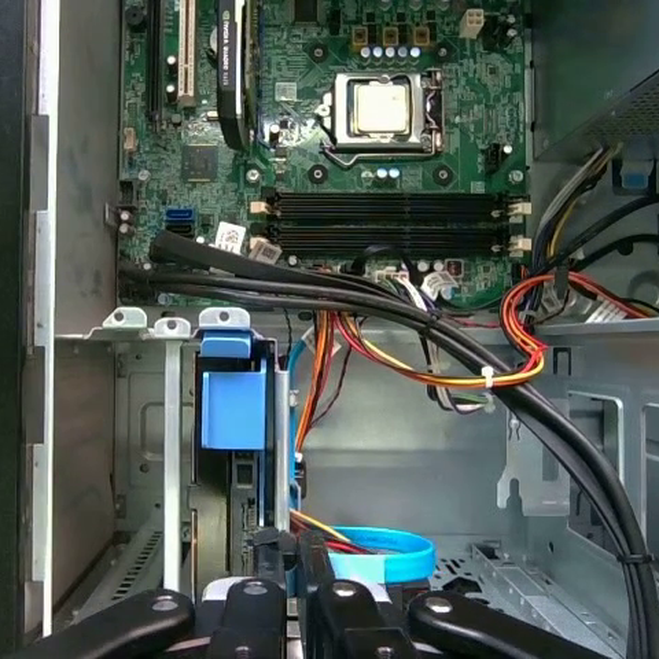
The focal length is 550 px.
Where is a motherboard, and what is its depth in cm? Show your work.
Pixel: (301, 133)
Edges: (121, 153), (526, 153)
Size in pixels = 526 - 121 = 405 px
Actual size ≈ 24.6 cm
Distance = focal length * actual size / size in pixels = 550 * 24.6 / 405 = 33.4 cm
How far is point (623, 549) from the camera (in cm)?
20.2
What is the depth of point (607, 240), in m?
0.33
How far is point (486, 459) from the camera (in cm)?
33.7
